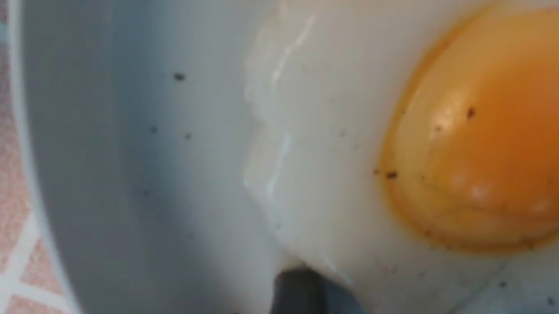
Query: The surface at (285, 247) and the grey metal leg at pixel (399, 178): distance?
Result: I don't see a grey metal leg.
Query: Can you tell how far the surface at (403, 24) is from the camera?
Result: About 4.2 in.
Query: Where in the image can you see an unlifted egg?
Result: (489, 127)
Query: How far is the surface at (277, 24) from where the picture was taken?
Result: About 4.2 in.
